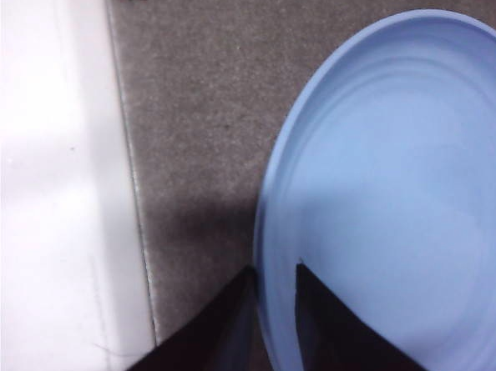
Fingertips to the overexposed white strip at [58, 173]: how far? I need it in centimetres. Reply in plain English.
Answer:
Measured at the fingertips, my distance to the overexposed white strip at [58, 173] is 8.2 cm.
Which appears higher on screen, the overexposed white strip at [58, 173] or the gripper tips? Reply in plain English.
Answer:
The overexposed white strip at [58, 173] is higher in the picture.
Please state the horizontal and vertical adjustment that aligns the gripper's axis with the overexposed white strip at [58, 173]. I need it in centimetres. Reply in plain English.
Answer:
To line the gripper up with the overexposed white strip at [58, 173] in its own frame, it should move 7.4 cm left and 3.0 cm up.
